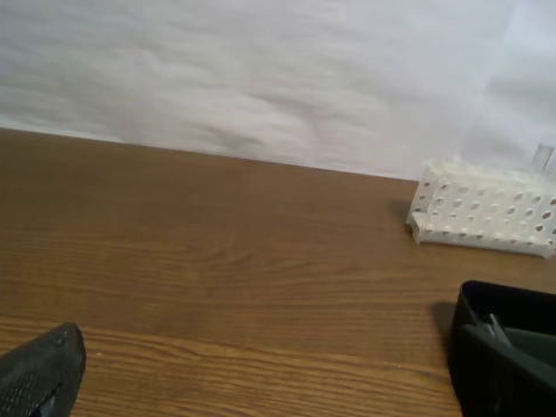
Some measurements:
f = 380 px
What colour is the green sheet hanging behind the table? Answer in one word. White
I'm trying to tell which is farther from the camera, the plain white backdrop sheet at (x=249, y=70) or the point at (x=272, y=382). The plain white backdrop sheet at (x=249, y=70).
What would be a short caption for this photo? Wooden tabletop with a perforated rack
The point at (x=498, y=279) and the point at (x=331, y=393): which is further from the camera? The point at (x=498, y=279).
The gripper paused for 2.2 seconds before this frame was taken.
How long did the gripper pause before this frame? 2.2 seconds
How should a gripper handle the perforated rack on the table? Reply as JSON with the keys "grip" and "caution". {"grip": "hold it gently by its sides and keep it upright", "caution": "avoid tipping it or knocking anything standing in it"}
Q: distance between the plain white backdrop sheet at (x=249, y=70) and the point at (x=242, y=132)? 0.101 m.
